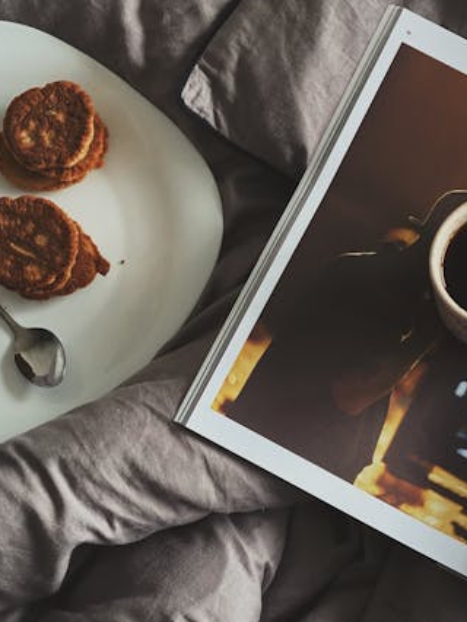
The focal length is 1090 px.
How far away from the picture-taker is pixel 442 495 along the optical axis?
2.26ft

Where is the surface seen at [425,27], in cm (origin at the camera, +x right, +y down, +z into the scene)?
(13, -20, 76)

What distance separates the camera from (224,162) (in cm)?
81

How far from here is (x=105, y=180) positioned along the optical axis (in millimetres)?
795

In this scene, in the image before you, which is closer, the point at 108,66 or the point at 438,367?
the point at 438,367

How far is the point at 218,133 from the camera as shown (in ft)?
2.64

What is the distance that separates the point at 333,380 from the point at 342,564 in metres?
0.13

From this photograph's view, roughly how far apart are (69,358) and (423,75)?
314mm

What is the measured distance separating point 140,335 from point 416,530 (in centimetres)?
23

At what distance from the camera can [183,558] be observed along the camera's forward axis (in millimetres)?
699

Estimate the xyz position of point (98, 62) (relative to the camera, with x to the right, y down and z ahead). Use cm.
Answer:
(-10, -19, 83)

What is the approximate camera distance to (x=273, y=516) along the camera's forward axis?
0.72m

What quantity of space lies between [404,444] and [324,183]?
0.18m

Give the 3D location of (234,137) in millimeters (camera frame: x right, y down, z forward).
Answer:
(1, -125, 790)

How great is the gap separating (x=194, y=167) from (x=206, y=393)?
183 mm

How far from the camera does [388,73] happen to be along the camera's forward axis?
0.75m

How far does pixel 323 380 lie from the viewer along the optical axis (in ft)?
2.32

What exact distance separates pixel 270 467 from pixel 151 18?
0.35 metres

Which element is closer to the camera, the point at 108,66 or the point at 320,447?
the point at 320,447

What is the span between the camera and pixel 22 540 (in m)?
0.68
